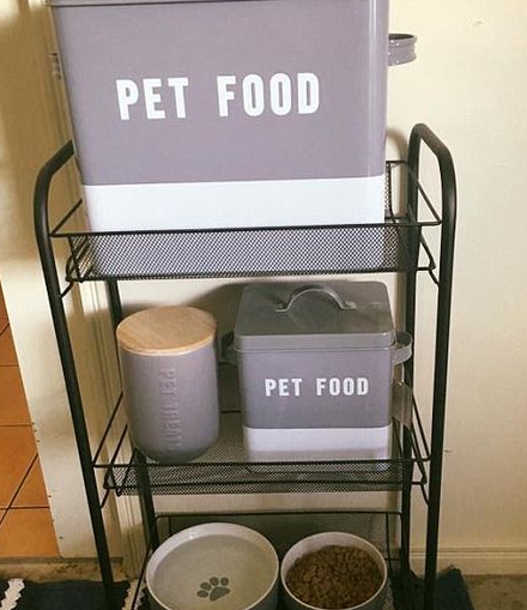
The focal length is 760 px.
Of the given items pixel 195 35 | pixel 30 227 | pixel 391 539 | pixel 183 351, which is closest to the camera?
pixel 195 35

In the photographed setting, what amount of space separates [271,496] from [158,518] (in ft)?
0.73

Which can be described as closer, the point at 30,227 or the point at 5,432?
the point at 30,227

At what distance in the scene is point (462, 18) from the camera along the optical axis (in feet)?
3.55

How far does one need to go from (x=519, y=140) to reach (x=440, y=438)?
0.47 m

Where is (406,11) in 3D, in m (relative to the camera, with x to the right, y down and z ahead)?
(0.20, -0.41, 1.08)

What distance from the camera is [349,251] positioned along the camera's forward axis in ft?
3.04

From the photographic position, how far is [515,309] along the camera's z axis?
1.27 metres

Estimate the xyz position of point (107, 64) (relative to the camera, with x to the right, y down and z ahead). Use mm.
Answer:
(-173, -267, 850)

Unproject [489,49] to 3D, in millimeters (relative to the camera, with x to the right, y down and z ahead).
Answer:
(324, -366, 1098)

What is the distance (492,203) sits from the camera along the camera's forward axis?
120cm

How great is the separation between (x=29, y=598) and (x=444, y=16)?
4.15ft

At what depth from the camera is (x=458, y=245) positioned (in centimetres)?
123

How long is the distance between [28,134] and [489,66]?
0.70 m

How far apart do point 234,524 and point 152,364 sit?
52cm

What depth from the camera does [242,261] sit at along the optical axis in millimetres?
943

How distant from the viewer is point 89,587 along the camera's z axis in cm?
149

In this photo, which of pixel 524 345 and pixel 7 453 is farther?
pixel 7 453

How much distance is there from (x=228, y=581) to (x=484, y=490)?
19.9 inches

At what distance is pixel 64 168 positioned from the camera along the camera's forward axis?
118cm

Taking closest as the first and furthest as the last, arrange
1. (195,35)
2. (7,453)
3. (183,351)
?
(195,35)
(183,351)
(7,453)

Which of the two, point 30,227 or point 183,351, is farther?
point 30,227

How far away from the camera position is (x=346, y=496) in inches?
56.9
